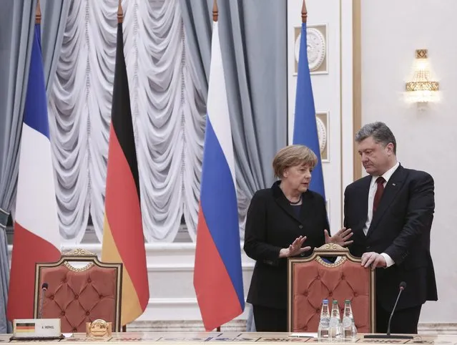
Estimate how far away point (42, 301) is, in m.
7.181
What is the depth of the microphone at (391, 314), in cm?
671.4
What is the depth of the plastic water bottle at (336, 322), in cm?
653.1
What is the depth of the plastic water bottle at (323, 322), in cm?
664.1
